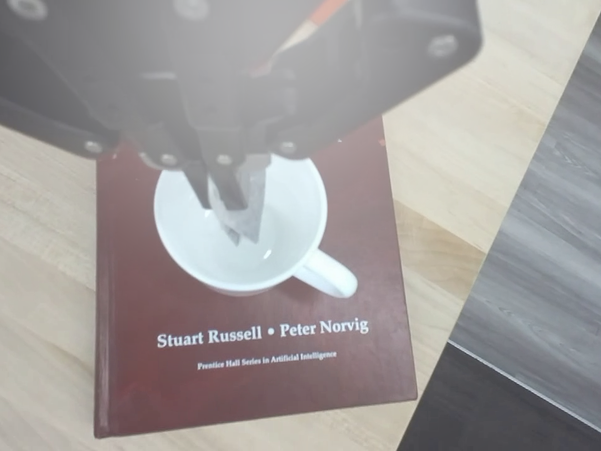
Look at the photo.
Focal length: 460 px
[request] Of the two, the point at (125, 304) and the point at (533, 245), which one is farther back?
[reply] The point at (533, 245)
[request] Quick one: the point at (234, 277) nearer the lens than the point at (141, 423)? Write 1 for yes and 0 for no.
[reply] 1
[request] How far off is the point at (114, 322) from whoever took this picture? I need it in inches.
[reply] 11.1 in
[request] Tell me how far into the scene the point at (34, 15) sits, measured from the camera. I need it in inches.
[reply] 2.8 in
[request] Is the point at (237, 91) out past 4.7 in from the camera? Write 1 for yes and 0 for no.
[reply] 0
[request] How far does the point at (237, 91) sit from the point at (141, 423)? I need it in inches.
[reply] 9.6 in
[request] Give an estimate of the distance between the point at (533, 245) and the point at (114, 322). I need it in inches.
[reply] 51.1 in
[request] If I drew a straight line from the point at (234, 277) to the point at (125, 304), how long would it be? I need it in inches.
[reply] 5.2 in
